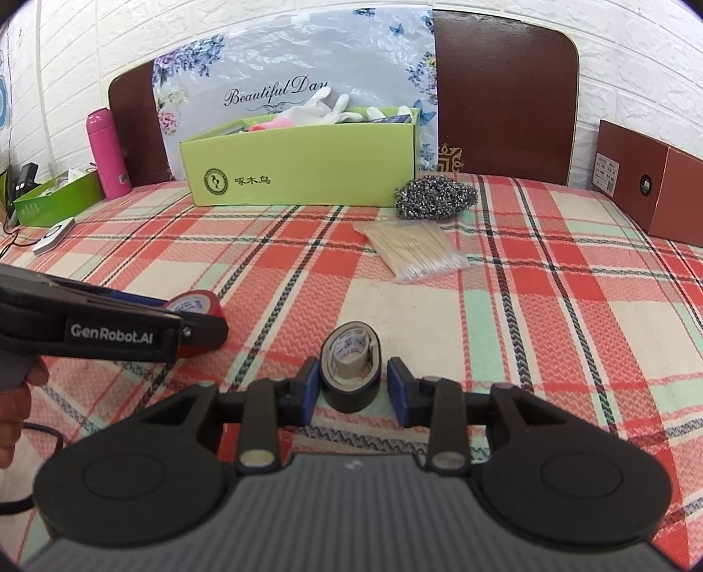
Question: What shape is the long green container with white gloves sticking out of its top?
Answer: A rectangular box

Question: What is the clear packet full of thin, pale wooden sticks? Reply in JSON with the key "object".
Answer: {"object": "pack of toothpicks"}

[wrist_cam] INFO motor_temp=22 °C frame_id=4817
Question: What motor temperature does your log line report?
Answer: 22 °C

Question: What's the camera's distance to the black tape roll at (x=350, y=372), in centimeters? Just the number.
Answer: 13.8

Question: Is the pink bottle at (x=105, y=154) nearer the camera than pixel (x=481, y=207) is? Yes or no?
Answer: No.

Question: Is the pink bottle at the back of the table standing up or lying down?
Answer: The pink bottle is standing upright.

